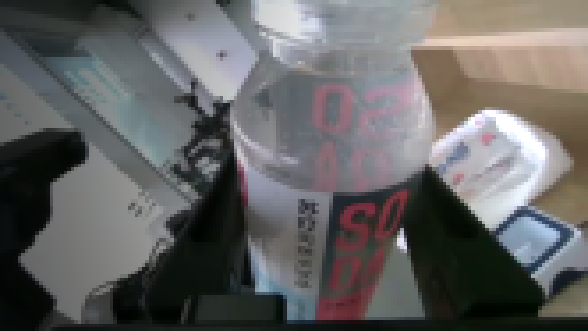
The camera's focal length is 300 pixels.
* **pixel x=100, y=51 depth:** 351.2 cm
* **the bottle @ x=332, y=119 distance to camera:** 7.2 cm
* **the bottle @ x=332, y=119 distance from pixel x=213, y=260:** 4.6 cm
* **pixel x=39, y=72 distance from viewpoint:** 226.9 cm
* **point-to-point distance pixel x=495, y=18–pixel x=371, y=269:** 64.3 cm
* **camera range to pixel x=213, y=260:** 7.6 cm
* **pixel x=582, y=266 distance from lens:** 39.8 cm
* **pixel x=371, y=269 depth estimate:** 10.4 cm
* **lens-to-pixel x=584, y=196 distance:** 47.4 cm
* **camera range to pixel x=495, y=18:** 54.7 cm
